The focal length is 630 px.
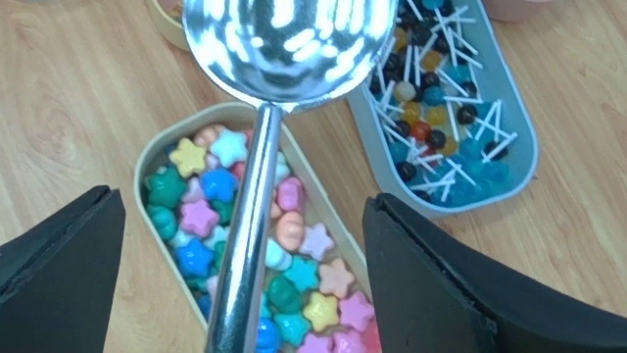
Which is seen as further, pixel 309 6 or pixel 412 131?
pixel 412 131

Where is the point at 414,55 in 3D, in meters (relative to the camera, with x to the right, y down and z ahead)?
(0.069, -0.085, 0.445)

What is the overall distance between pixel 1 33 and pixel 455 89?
31.5 centimetres

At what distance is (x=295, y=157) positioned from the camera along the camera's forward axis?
400 millimetres

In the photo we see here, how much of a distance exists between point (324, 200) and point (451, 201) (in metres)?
0.095

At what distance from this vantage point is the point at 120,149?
1.335 ft

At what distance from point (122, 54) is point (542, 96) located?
0.307m

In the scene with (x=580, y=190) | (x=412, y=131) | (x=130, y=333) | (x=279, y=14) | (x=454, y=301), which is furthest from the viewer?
(x=580, y=190)

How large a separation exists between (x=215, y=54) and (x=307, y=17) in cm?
2.8

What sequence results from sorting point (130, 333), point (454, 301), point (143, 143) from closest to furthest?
1. point (454, 301)
2. point (130, 333)
3. point (143, 143)

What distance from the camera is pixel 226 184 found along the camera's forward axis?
386mm

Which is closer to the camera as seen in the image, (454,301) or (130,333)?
(454,301)

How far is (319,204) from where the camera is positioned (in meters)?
0.398

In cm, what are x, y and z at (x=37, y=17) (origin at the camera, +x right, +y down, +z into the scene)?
(-19.1, -11.0, 41.2)

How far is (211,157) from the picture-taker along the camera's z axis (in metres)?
0.391

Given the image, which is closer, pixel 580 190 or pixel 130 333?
pixel 130 333

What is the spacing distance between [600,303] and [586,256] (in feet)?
0.105

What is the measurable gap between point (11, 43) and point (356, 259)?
26.9 centimetres

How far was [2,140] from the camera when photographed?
1.280 feet

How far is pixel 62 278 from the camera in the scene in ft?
0.330

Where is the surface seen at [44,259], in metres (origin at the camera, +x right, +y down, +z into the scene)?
(-0.042, 0.013, 0.096)

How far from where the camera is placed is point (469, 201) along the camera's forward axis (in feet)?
1.435

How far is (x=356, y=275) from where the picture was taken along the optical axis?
40.5 centimetres
